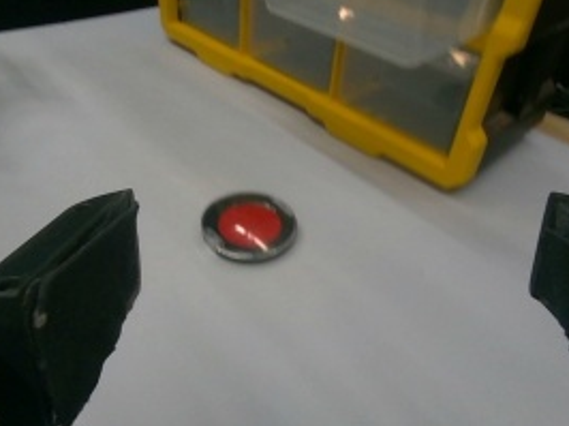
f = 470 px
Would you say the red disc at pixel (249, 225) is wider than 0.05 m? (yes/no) No
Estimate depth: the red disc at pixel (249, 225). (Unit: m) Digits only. 0.295
